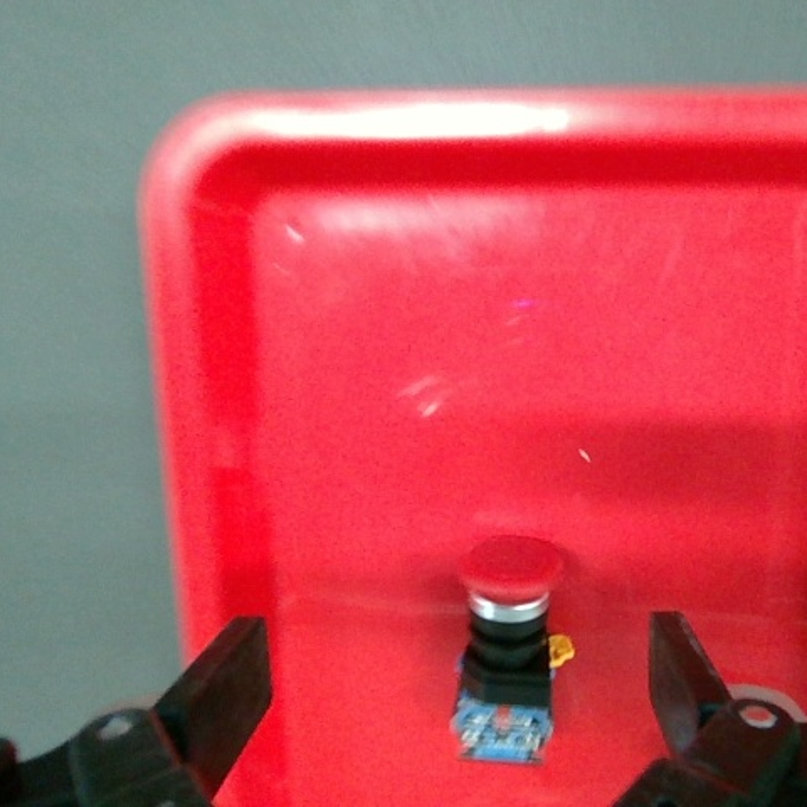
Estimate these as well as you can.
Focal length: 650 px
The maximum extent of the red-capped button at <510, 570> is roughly 3.8 centimeters.
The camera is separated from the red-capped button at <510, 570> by 24.4 centimeters.
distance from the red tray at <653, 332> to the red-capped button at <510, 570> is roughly 10.2 centimeters
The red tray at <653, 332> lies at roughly 23.4 centimeters from the camera.
